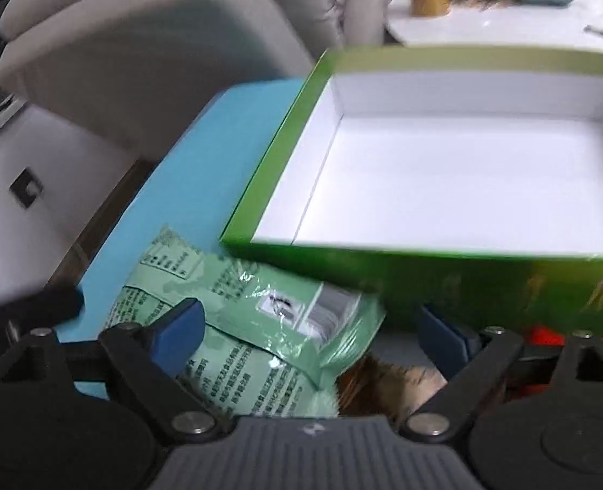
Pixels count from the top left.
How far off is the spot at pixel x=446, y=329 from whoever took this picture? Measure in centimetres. 10.4 cm
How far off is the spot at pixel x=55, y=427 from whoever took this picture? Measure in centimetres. 5.0 cm
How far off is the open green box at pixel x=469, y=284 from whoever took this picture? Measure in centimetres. 15.6 cm
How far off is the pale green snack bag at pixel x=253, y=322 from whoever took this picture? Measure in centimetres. 13.9 cm
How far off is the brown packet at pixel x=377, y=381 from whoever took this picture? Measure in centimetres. 16.3 cm
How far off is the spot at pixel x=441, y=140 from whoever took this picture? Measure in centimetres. 28.5 cm
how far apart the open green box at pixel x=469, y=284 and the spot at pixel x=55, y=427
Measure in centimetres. 15.2 cm
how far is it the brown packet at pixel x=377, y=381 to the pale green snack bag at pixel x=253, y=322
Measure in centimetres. 6.3 cm
